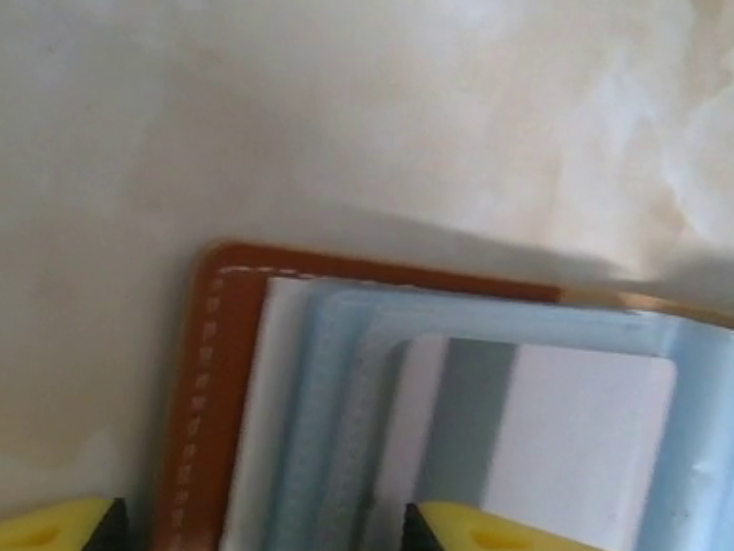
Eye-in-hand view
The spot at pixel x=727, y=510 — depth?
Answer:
15.3 centimeters
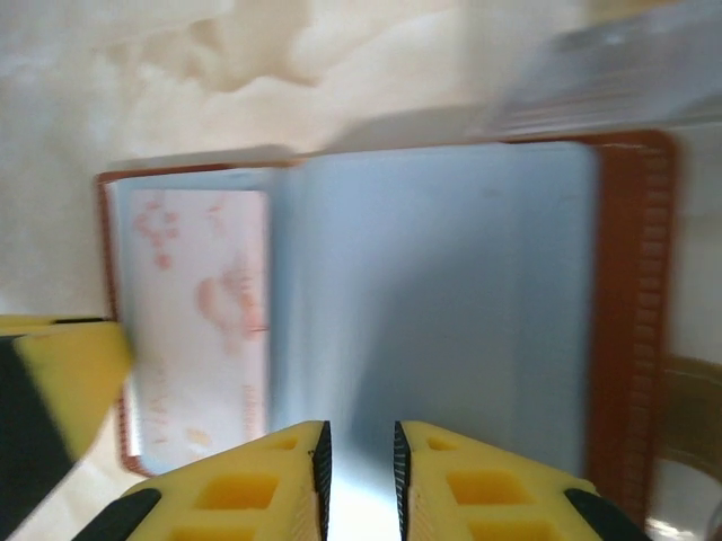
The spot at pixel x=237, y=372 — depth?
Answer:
11.9 centimeters
